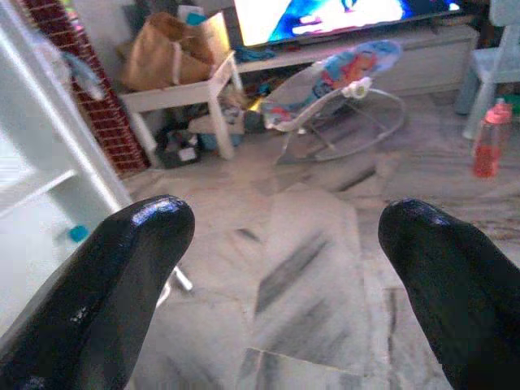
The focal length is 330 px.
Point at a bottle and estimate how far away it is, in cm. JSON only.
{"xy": [491, 138], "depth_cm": 113.2}
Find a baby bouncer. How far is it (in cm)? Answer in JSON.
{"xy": [336, 81], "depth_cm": 163.9}
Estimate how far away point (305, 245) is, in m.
1.154
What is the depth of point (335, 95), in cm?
139.7
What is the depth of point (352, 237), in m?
1.137
